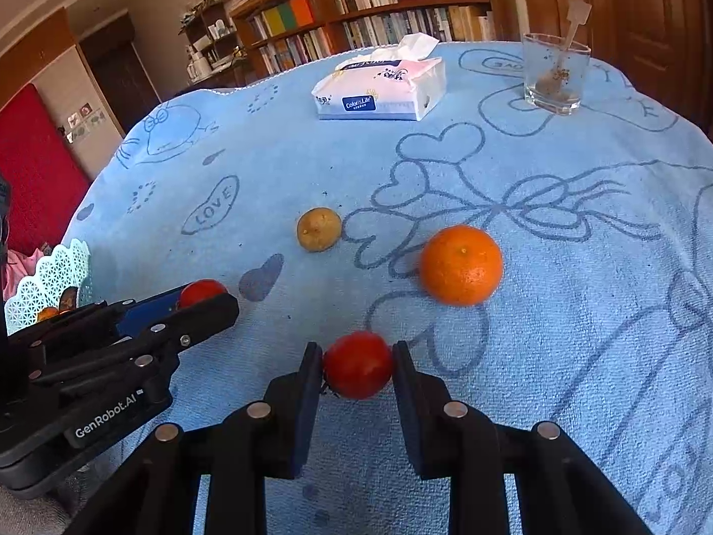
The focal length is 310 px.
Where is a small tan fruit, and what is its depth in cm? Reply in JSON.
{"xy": [318, 227], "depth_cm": 18.4}
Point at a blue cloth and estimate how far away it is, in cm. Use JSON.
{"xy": [621, 327], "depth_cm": 11.0}
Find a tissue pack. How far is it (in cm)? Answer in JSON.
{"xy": [389, 83], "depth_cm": 25.2}
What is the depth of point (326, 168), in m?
0.257
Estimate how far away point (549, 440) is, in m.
0.059
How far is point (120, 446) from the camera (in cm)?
13.6
